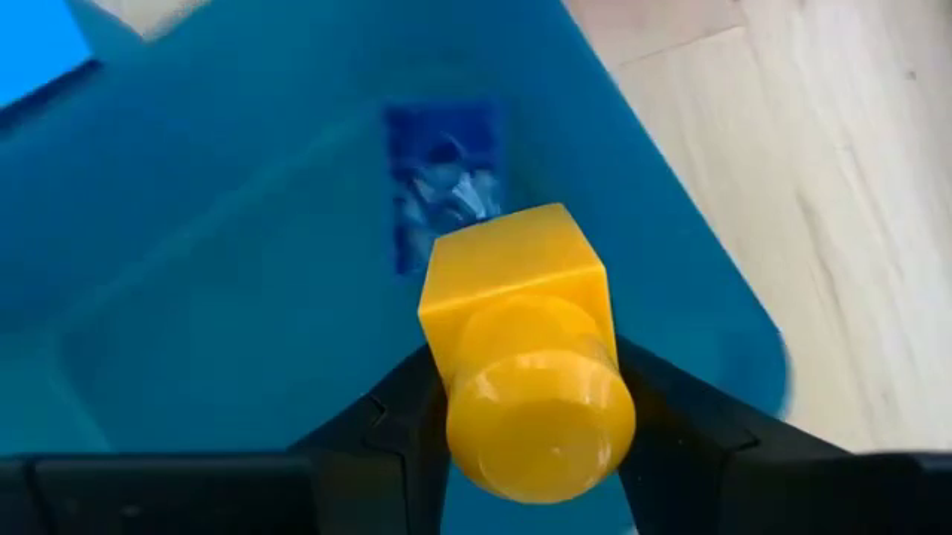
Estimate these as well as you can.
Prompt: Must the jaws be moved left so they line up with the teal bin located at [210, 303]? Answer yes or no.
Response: Yes.

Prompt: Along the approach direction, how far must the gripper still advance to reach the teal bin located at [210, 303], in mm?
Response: 46 mm in the pointing direction.

